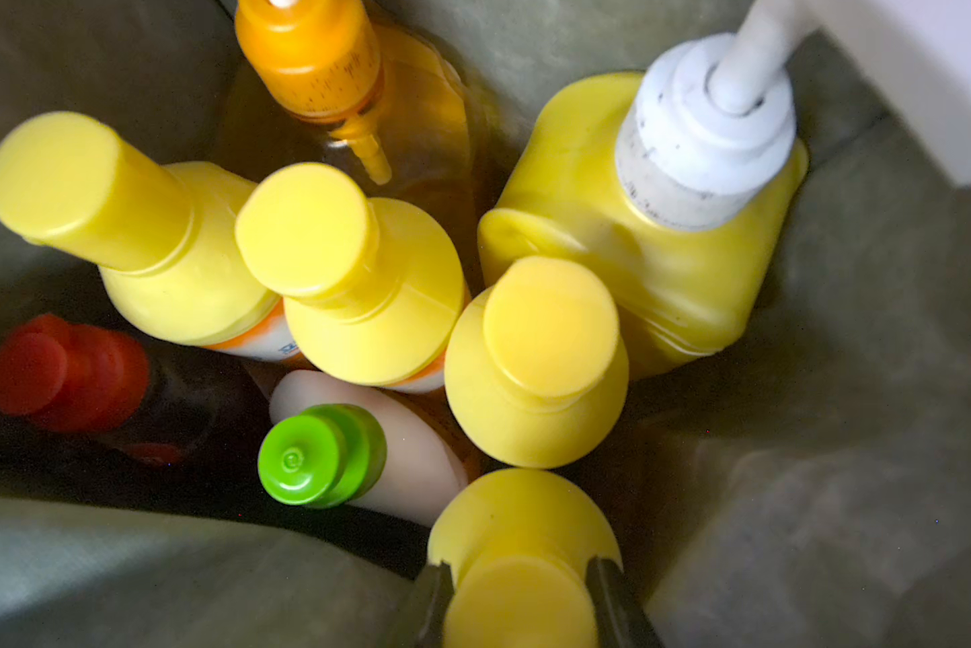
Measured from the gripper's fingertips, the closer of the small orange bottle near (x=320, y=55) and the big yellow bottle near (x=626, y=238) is the big yellow bottle.
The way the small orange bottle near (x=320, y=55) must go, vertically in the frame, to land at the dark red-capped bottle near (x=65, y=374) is down.
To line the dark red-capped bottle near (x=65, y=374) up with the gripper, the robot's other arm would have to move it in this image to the right.
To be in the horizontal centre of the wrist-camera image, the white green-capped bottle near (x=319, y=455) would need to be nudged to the right.
